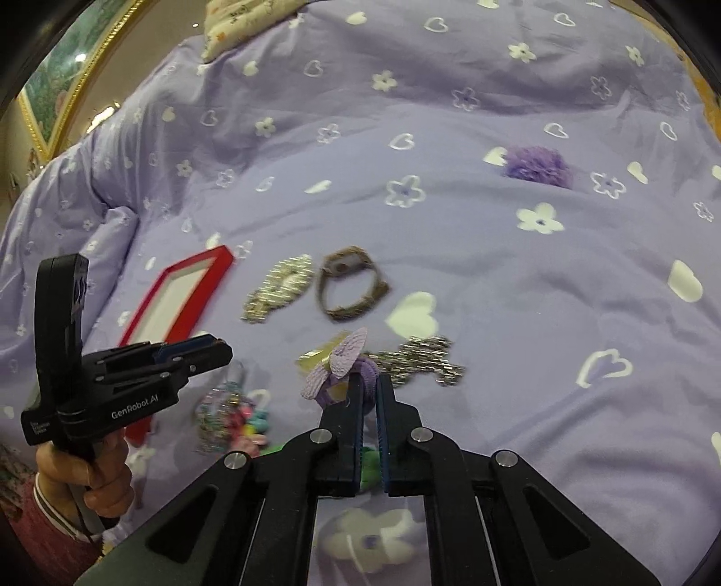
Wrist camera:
At which pixel can you see the purple pom, and how far away, in centimetres? x=536, y=164, 21.1 cm
Looking at this photo, what's the depth of the surface at x=526, y=280? Answer in a sentence. In camera coordinates, the surface at x=526, y=280 has a depth of 17.5 cm.
What's the depth of the surface at x=392, y=90 in this frame? Answer in a sentence. The surface at x=392, y=90 lies at roughly 36.1 cm from the camera.
